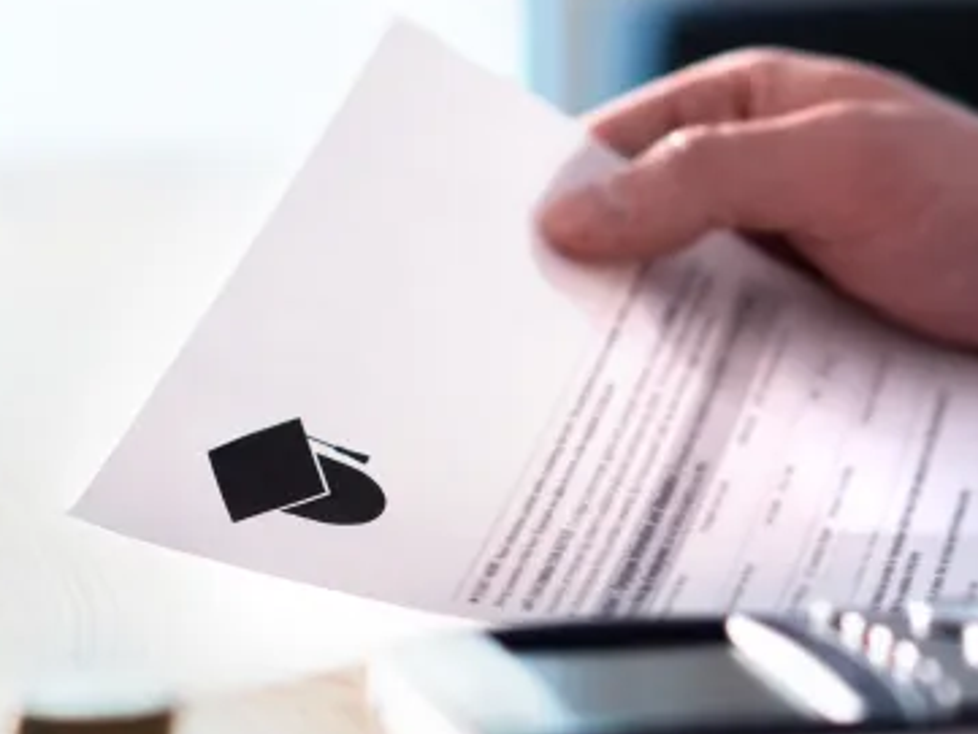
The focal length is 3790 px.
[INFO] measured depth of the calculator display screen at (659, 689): 50.3 centimeters
